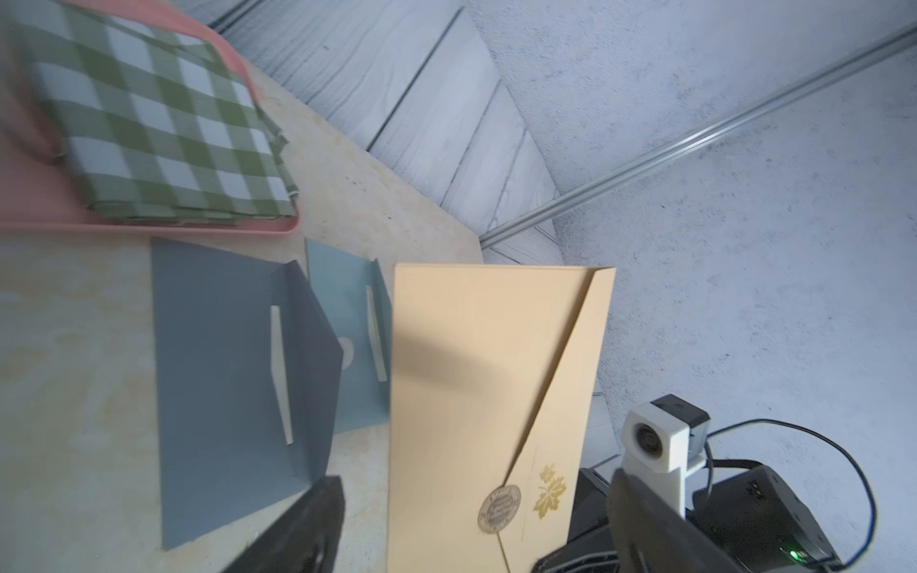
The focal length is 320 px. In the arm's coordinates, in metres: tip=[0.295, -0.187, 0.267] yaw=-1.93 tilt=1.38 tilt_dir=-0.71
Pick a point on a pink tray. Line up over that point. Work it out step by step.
Pink tray: at (149, 229)
Where the gripper would land: (107, 543)
Offset right in the image: about -0.085 m (measured in the arm's xy plane; from this camera angle, the point appears right of the landing spot)
Offset up in the image: about 0.175 m
Image right, in the arm's axes = (cos(yaw), sin(yaw)) = (cos(-1.93), sin(-1.93)) = (-0.352, -0.936)
Image up, in the arm's axes = (-sin(yaw), cos(yaw)) = (0.936, -0.352)
Move = offset right * image right + offset up * image up = -0.085 * (-0.352, -0.936) + 0.175 * (0.936, -0.352) = (0.194, 0.018) m
New position = tip + move = (0.295, -0.187) + (0.194, 0.018) = (0.489, -0.169) m
Length of the move = sqrt(0.194^2 + 0.018^2) = 0.195 m
Lined up before moving (within 0.02 m)? 0.195 >= 0.02, so no
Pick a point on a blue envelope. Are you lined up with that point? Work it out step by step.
Blue envelope: at (355, 347)
Where the gripper would land: (107, 543)
Offset right in the image: about 0.134 m
Offset up in the image: about 0.203 m
Image right, in the arm's axes = (cos(yaw), sin(yaw)) = (cos(-1.93), sin(-1.93)) = (-0.352, -0.936)
Image up, in the arm's axes = (-sin(yaw), cos(yaw)) = (0.936, -0.352)
Move = offset right * image right + offset up * image up = 0.134 * (-0.352, -0.936) + 0.203 * (0.936, -0.352) = (0.143, -0.197) m
New position = tip + move = (0.295, -0.187) + (0.143, -0.197) = (0.438, -0.384) m
Length of the move = sqrt(0.143^2 + (-0.197)^2) = 0.243 m
Lined up (within 0.02 m)? 0.243 >= 0.02, so no
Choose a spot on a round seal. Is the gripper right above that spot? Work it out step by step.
Round seal: at (498, 508)
Where the gripper would land: (107, 543)
Offset right in the image: about 0.069 m
Offset up in the image: about 0.006 m
Image right, in the arm's axes = (cos(yaw), sin(yaw)) = (cos(-1.93), sin(-1.93)) = (-0.352, -0.936)
Image up, in the arm's axes = (-sin(yaw), cos(yaw)) = (0.936, -0.352)
Move = offset right * image right + offset up * image up = 0.069 * (-0.352, -0.936) + 0.006 * (0.936, -0.352) = (-0.019, -0.067) m
New position = tip + move = (0.295, -0.187) + (-0.019, -0.067) = (0.276, -0.254) m
Length of the move = sqrt((-0.019)^2 + (-0.067)^2) = 0.070 m
Lined up (within 0.02 m)? 0.070 >= 0.02, so no
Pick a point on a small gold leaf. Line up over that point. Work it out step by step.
Small gold leaf: at (549, 491)
Where the gripper would land: (107, 543)
Offset right in the image: about 0.091 m
Offset up in the image: about 0.015 m
Image right, in the arm's axes = (cos(yaw), sin(yaw)) = (cos(-1.93), sin(-1.93)) = (-0.352, -0.936)
Image up, in the arm's axes = (-sin(yaw), cos(yaw)) = (0.936, -0.352)
Move = offset right * image right + offset up * image up = 0.091 * (-0.352, -0.936) + 0.015 * (0.936, -0.352) = (-0.018, -0.090) m
New position = tip + move = (0.295, -0.187) + (-0.018, -0.090) = (0.277, -0.277) m
Length of the move = sqrt((-0.018)^2 + (-0.090)^2) = 0.092 m
Lined up before moving (within 0.02 m)? 0.092 >= 0.02, so no
